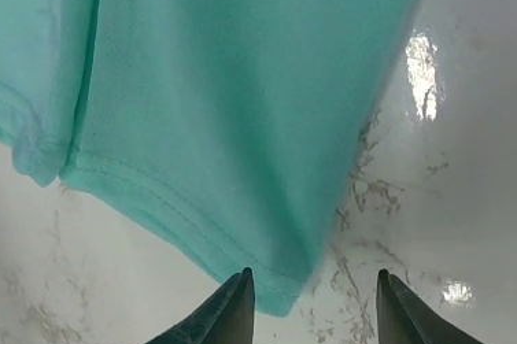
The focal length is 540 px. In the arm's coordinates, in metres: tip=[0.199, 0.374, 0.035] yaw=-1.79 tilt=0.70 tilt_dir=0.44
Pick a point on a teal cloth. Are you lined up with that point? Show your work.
Teal cloth: pixel (176, 45)
Where the gripper would land, going straight down: (349, 255)
Gap right in the image: about -0.055 m
Gap up in the image: about 0.064 m
Image right, in the arm's axes = (cos(yaw), sin(yaw)) = (cos(-1.79), sin(-1.79)) = (-0.217, -0.976)
Image up, in the arm's axes = (-sin(yaw), cos(yaw)) = (0.976, -0.217)
Move = gap right * image right + gap up * image up = -0.055 * (-0.217, -0.976) + 0.064 * (0.976, -0.217) = (0.074, 0.040) m
Goal = tip + move = (0.199, 0.374) + (0.074, 0.040) = (0.273, 0.414) m
Distance to move = sqrt(0.074^2 + 0.040^2) = 0.084 m
Lined up (within 0.02 m)? 0.084 >= 0.02, so no
